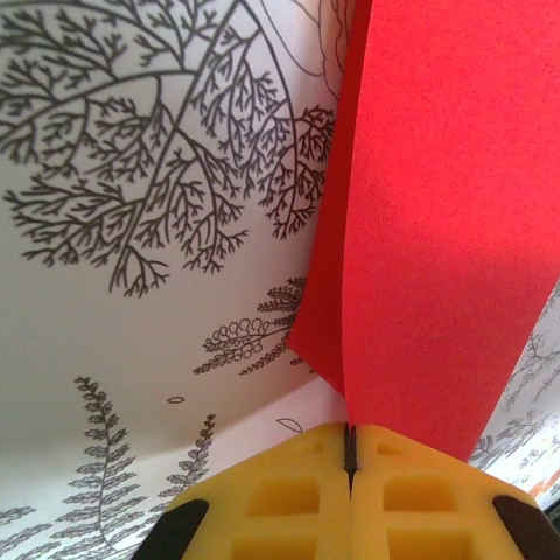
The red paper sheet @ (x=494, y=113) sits 0.094 meters from the camera.
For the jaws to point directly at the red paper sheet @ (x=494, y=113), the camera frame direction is up.
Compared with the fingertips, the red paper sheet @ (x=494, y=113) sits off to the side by 0.030 meters right.
